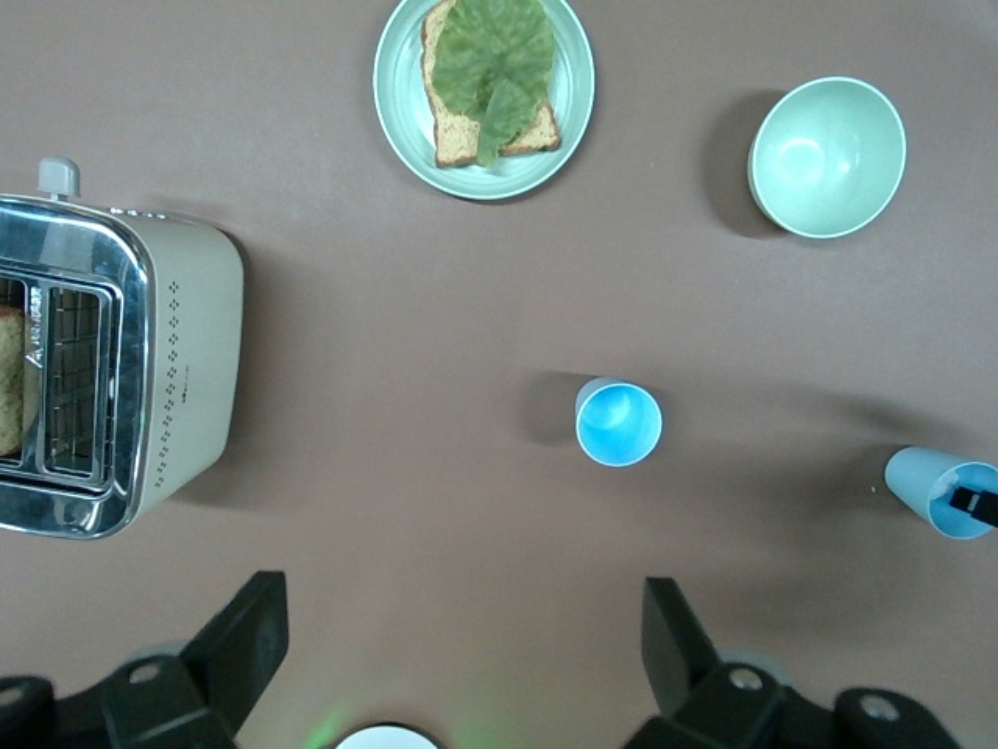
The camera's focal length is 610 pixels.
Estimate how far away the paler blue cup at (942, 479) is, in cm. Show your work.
True size ≈ 6.9 cm
Edges: (932, 525), (948, 455)
Size in pixels = √((948 - 932)² + (525 - 455)²) = 72 px
Distance = focal length × true size / size in pixels = 610 × 6.9 / 72 = 58.5 cm
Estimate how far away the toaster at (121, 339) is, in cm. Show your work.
True size ≈ 24.4 cm
Edges: (121, 209), (121, 528)
Size in pixels = 528 - 209 = 319 px
Distance = focal length × true size / size in pixels = 610 × 24.4 / 319 = 46.7 cm
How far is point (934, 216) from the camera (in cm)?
58.9
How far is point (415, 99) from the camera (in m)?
0.55
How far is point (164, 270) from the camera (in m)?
0.44
